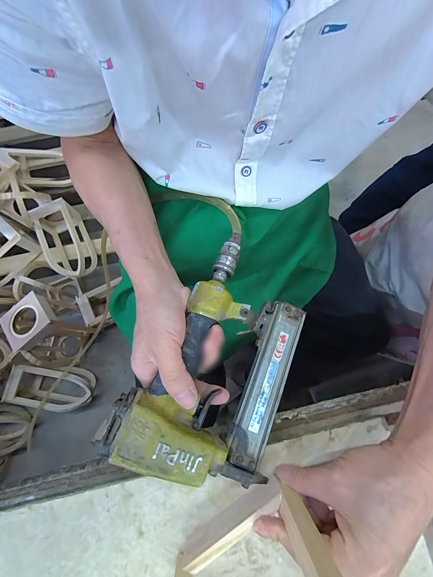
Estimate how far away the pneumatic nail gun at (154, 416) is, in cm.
22.7
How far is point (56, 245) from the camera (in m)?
0.765
